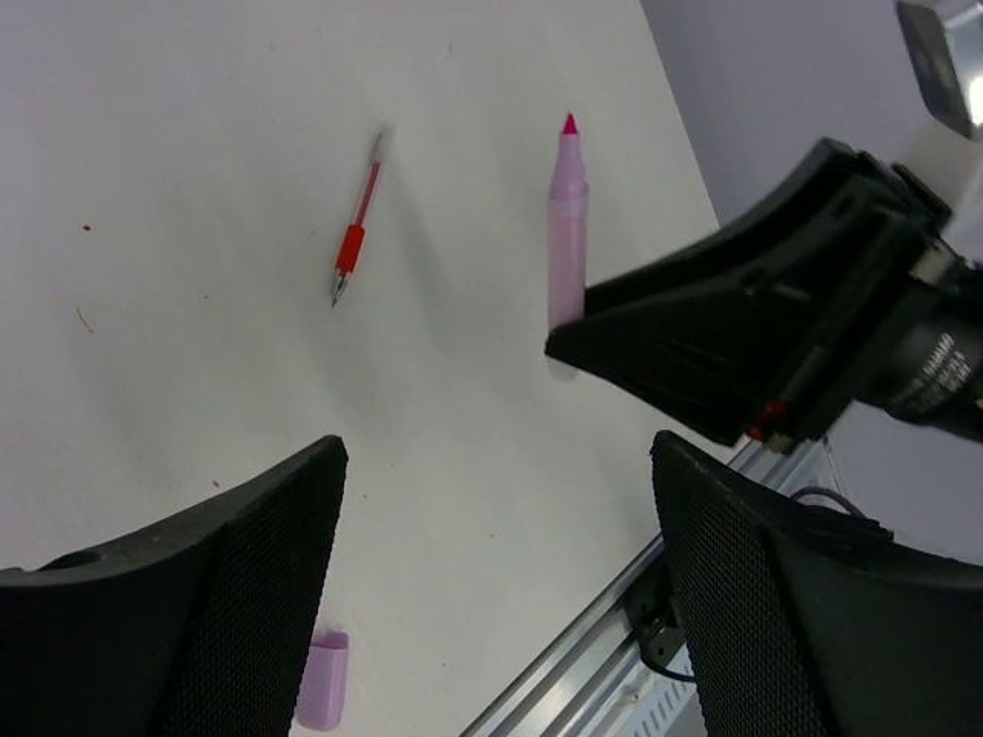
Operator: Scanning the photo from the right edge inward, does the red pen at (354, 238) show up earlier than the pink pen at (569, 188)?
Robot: no
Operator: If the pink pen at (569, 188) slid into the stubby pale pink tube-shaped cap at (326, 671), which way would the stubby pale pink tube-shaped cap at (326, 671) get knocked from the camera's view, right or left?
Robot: left
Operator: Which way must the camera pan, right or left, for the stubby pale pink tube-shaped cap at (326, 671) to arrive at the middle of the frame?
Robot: left
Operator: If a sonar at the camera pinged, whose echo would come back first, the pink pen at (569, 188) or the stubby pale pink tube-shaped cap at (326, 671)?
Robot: the pink pen
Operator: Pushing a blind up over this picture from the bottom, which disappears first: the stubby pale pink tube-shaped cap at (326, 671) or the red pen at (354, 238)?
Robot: the stubby pale pink tube-shaped cap
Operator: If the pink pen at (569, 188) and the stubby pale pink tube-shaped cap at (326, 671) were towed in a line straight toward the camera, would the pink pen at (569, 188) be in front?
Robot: yes
